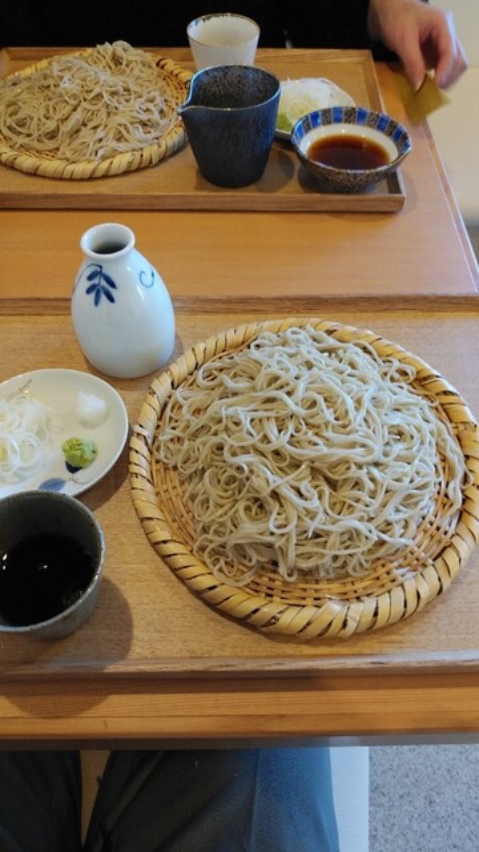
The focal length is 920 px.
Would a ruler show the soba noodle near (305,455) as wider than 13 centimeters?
Yes.

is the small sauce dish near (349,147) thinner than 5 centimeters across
No.

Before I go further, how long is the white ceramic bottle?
11.8 centimeters.

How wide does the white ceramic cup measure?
7.3 centimeters.

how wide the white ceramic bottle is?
7.5 centimeters.

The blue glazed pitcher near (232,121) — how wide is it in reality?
8.5 centimeters.

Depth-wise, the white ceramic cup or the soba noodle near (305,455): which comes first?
The soba noodle.

